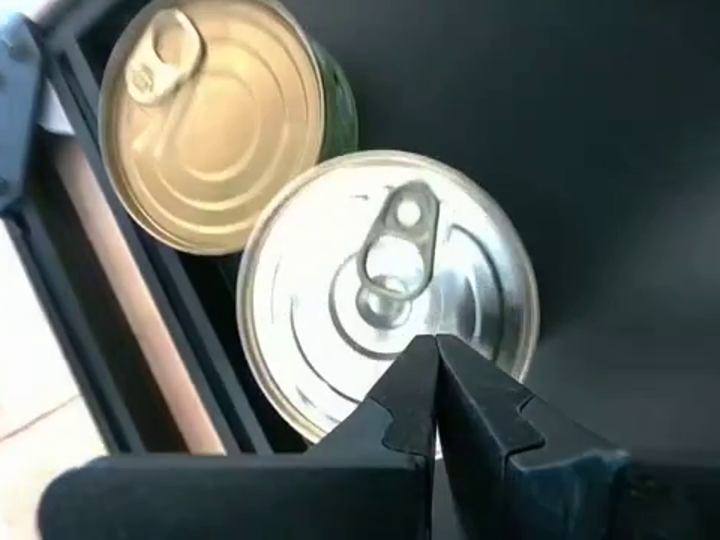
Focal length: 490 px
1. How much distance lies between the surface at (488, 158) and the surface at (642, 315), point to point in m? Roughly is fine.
Roughly 0.07 meters in a straight line.
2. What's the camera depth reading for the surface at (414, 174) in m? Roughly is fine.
About 0.13 meters from the camera.
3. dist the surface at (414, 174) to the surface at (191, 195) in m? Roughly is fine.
Just about 0.09 meters.
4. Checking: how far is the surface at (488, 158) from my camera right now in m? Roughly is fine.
0.16 meters.
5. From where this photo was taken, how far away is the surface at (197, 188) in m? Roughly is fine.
Approximately 0.17 meters.
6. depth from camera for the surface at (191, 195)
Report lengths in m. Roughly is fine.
The depth is 0.17 meters.
